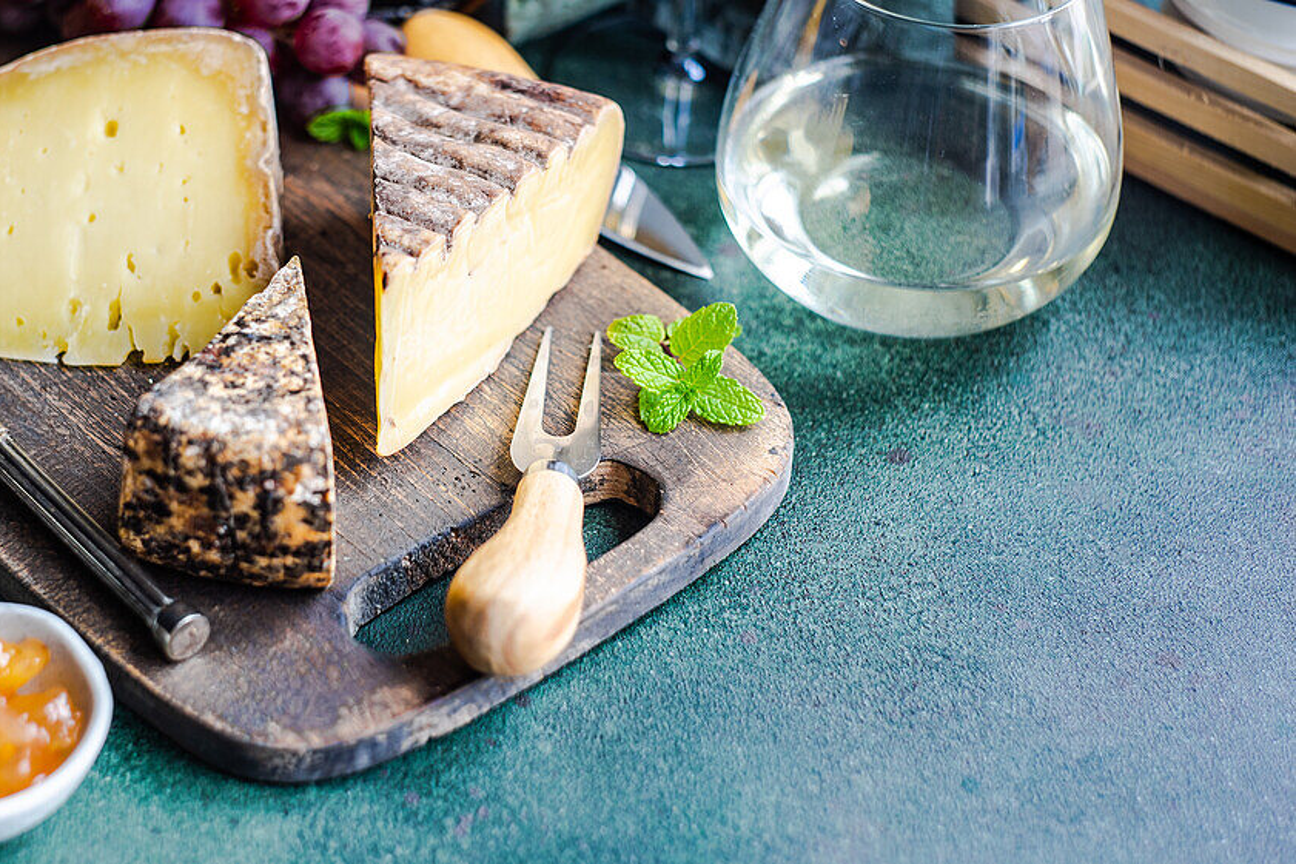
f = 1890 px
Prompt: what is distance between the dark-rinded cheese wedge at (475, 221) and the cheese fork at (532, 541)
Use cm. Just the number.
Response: 11.2

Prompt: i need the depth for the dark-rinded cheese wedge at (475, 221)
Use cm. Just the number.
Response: 56.4

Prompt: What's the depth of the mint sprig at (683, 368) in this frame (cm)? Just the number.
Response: 58.6

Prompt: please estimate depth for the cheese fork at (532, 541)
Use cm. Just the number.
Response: 50.3

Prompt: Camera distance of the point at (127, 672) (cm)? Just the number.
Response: 50.4

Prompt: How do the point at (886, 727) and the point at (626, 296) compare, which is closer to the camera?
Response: point at (886, 727)

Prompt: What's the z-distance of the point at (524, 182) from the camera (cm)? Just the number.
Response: 57.7

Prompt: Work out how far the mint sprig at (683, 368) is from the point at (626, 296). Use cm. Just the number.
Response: 4.5

